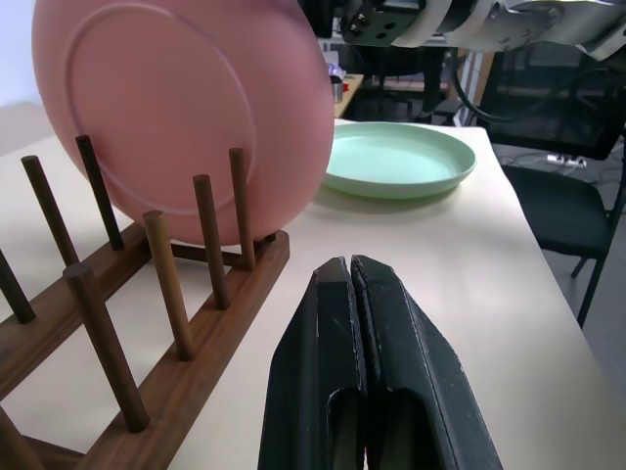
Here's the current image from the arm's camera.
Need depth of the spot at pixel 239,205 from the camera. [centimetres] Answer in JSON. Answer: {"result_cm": 23}
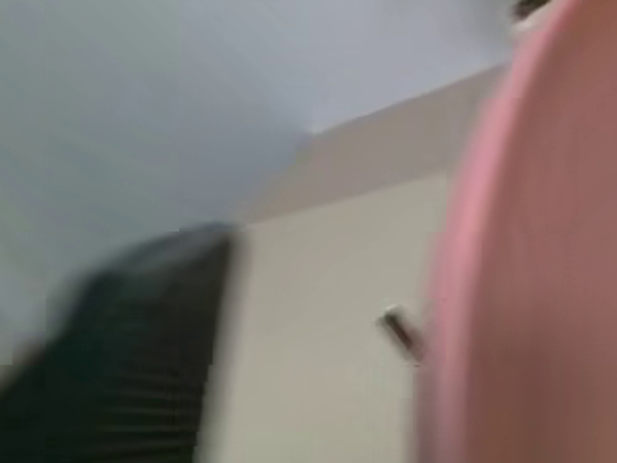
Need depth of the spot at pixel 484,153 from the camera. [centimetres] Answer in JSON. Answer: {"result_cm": 10}
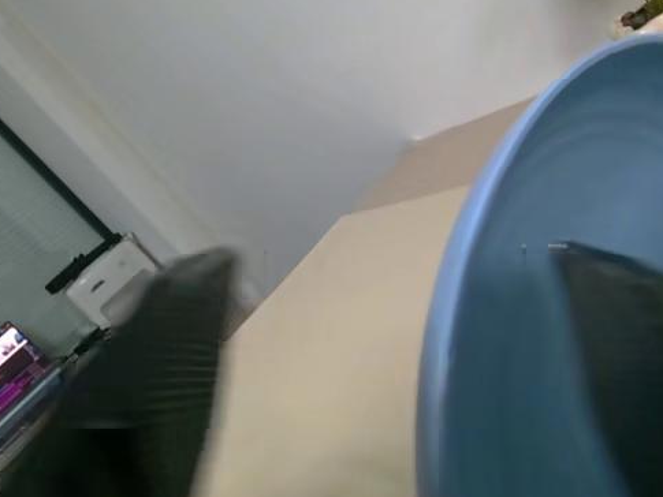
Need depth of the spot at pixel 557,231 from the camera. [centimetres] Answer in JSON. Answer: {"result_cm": 13}
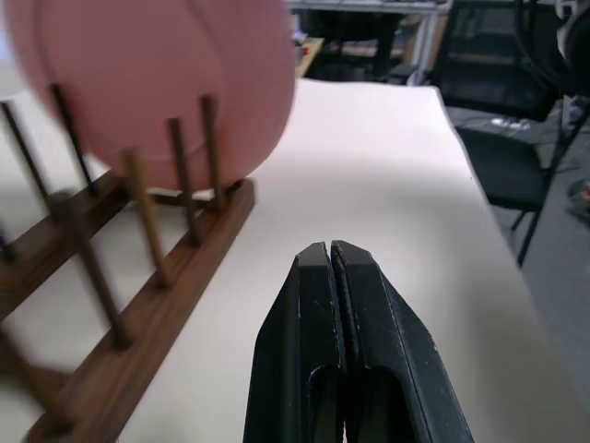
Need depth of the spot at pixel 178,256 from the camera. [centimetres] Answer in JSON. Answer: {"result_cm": 22}
